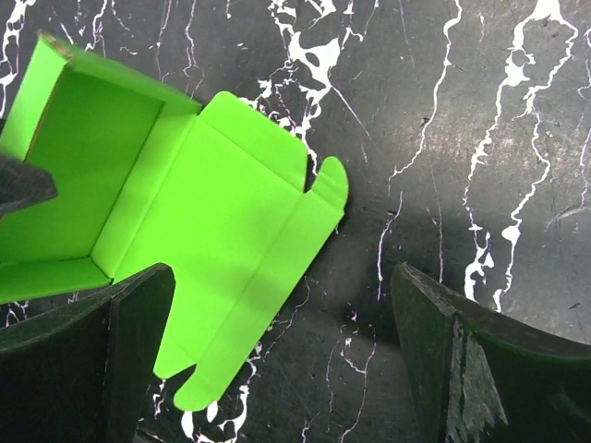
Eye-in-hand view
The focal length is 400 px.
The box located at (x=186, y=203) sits 23 cm from the camera.
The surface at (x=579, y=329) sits 17 cm from the camera.
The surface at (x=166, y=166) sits 23 cm from the camera.
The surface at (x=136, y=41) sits 24 cm from the camera.
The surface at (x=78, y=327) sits 9 cm from the camera.
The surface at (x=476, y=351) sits 8 cm from the camera.
